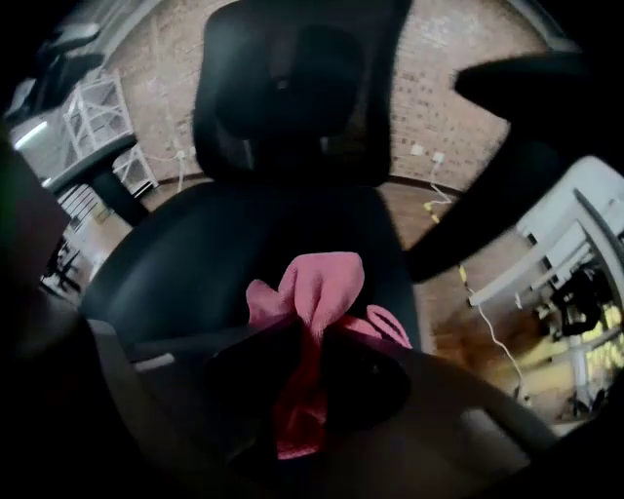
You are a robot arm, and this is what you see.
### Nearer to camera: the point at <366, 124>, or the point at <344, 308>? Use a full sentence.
Between the point at <344, 308> and the point at <366, 124>, the nearer to the camera turns out to be the point at <344, 308>.

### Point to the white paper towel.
I don't see the white paper towel anywhere in the frame.

